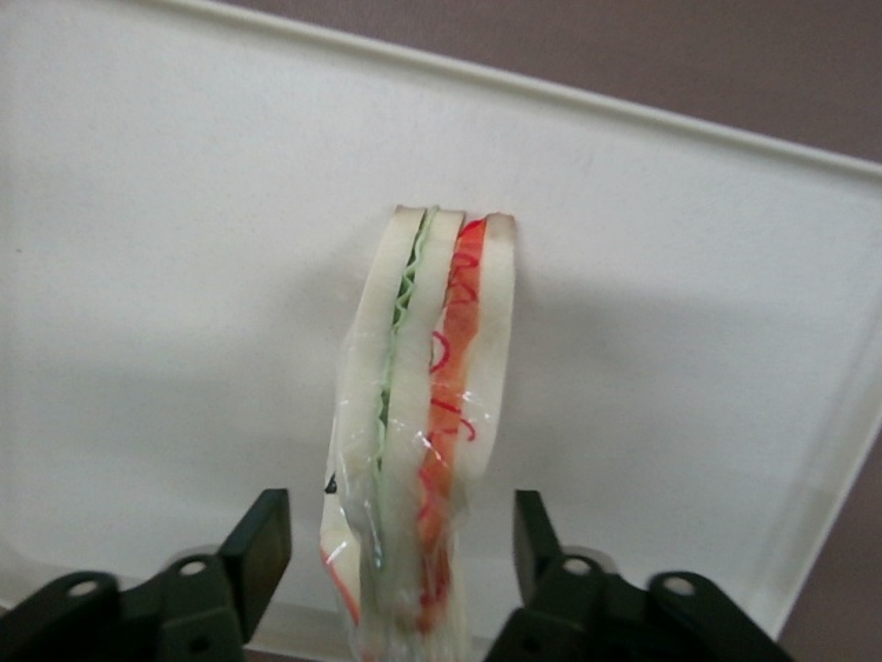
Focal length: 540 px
Query: Determine how far the end effector tips are from the tray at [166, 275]. (in cm)
Result: Around 13.5 centimeters.
Query: What's the sideways correction so the jaws line up with the sandwich in cm?
Result: 0.8 centimeters to the right.
Query: quick one: wrist camera frame, up or down for the fingers to point at the sandwich
Result: Up.
